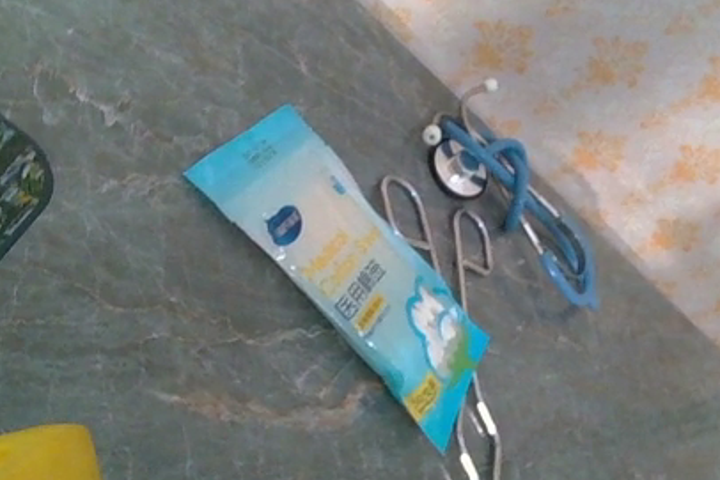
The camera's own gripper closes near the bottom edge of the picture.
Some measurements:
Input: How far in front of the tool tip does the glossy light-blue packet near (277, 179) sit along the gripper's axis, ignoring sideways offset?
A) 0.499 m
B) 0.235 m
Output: B) 0.235 m
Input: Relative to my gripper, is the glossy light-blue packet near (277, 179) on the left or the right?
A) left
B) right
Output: A) left
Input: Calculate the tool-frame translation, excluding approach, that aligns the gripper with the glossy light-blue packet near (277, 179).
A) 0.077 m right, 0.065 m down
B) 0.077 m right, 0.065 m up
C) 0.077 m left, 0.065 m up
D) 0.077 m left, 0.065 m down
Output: D) 0.077 m left, 0.065 m down
